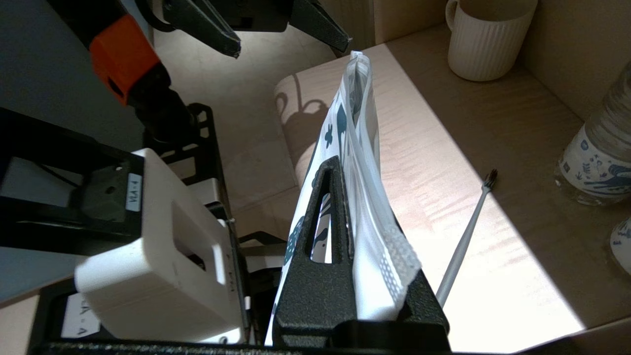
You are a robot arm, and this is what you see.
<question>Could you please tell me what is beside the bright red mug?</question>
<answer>The mug is white, not red.</answer>
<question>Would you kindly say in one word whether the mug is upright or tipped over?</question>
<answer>Upright</answer>
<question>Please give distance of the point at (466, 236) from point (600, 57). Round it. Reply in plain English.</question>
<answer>From the point at (466, 236) to point (600, 57) it is 24 centimetres.</answer>
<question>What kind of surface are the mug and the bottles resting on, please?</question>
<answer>They are resting on a light wood-look surface.</answer>
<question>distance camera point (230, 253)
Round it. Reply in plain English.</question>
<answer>Point (230, 253) sits 50 centimetres from the camera.</answer>
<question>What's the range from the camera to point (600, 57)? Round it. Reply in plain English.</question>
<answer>Point (600, 57) lies at roughly 34 centimetres from the camera.</answer>
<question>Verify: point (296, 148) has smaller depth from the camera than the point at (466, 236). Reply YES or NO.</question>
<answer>NO</answer>
